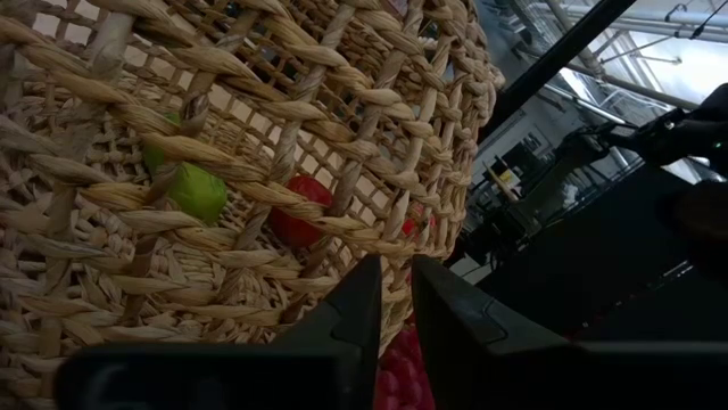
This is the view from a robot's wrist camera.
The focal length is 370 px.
Q1. Is the tool tip left of the green vegetable?
(A) Yes
(B) No
A1. (B)

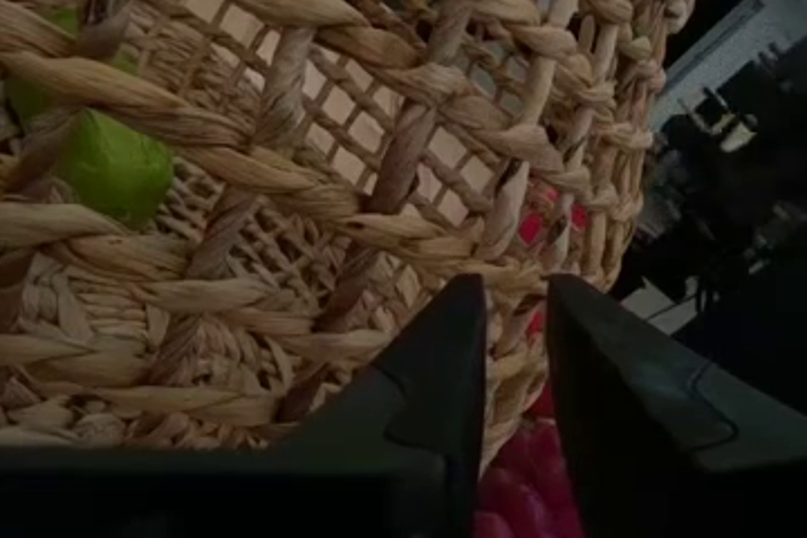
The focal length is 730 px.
Q2. Is the tool tip left of the green vegetable?
(A) No
(B) Yes
A2. (A)

